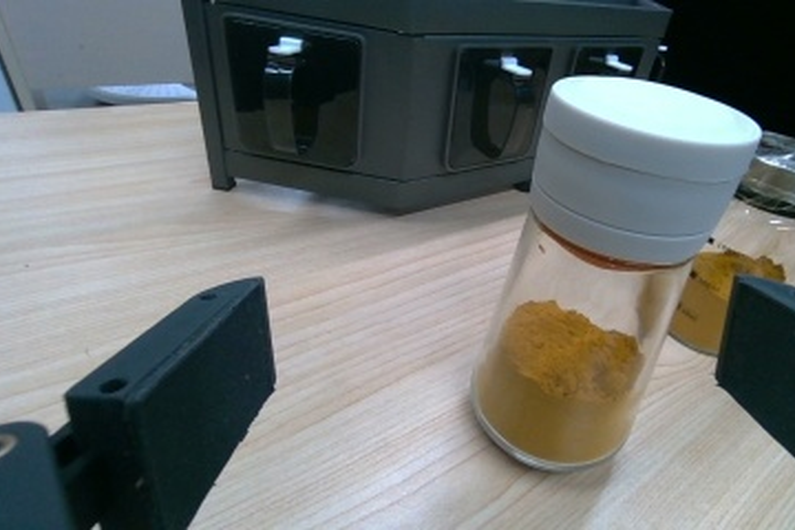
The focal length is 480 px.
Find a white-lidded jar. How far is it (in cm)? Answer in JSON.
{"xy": [592, 274], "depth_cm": 16.0}
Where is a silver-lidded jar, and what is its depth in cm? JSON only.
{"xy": [767, 221], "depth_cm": 24.4}
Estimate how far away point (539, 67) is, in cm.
35.9
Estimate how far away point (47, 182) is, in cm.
34.4
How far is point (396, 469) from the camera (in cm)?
19.5
